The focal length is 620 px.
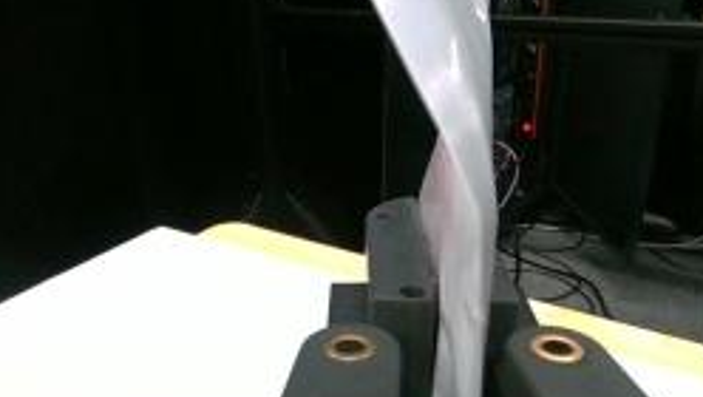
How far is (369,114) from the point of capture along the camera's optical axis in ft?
4.70

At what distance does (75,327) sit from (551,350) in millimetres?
405

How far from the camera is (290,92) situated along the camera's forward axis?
1462 mm

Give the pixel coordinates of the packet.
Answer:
(454,174)

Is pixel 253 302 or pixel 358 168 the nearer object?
pixel 253 302

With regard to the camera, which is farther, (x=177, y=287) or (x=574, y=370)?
(x=177, y=287)

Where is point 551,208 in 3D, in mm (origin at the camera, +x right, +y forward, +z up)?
(628, 1921, -32)

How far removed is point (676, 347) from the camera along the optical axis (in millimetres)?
373

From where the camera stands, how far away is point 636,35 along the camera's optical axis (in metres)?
0.91

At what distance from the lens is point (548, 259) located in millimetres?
1756

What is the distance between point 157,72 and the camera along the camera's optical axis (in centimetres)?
125.9

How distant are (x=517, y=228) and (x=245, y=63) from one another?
1.00 metres

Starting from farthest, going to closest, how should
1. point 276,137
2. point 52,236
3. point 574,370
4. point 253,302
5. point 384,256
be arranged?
1. point 276,137
2. point 52,236
3. point 253,302
4. point 384,256
5. point 574,370

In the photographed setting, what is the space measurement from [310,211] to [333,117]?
240mm

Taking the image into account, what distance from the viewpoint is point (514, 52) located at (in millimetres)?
1829

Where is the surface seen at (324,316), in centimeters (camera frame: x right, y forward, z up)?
(-1.7, 40.1, -7.7)

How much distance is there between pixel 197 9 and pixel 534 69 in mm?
993

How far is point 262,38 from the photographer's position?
1320 millimetres
